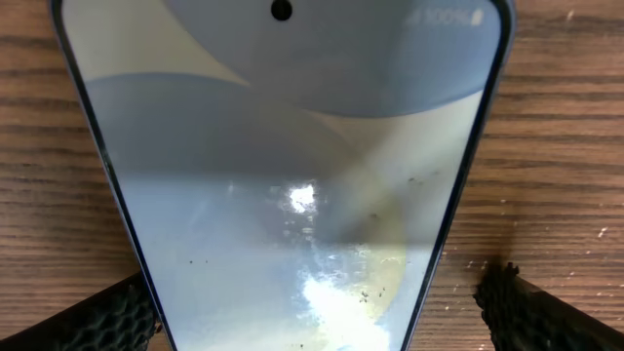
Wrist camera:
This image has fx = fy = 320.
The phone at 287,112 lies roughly 57 mm from the fingertips.
